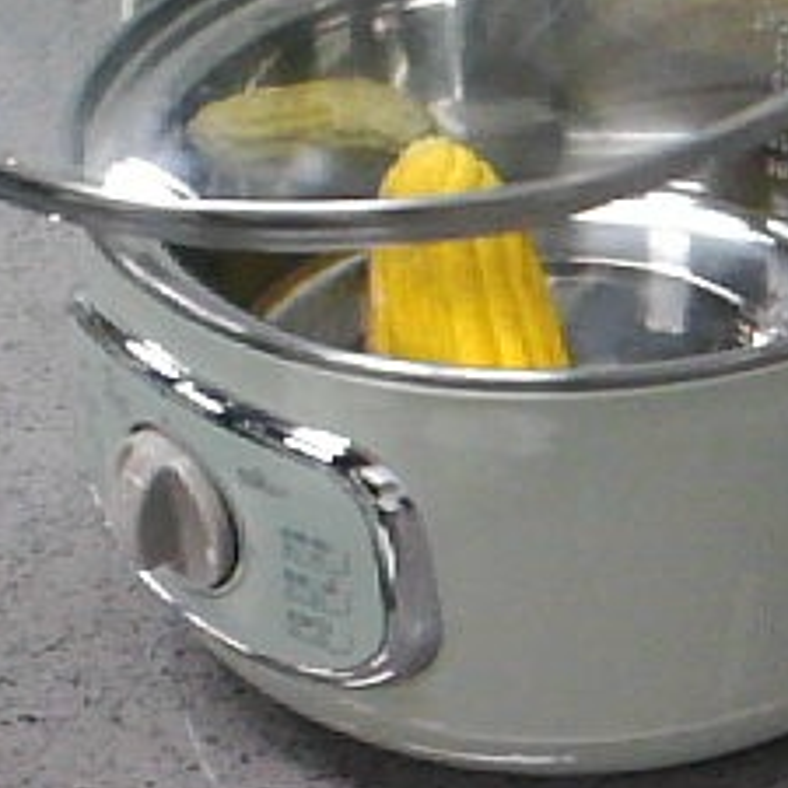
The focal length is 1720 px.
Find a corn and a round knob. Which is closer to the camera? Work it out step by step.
Corn: at (267, 120), depth ≈ 47.6 cm
Round knob: at (166, 506), depth ≈ 38.4 cm
Depths: 38.4 < 47.6
Closer to the camera: round knob
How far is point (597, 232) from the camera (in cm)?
52.8
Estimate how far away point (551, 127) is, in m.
0.518
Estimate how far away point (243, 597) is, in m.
0.389
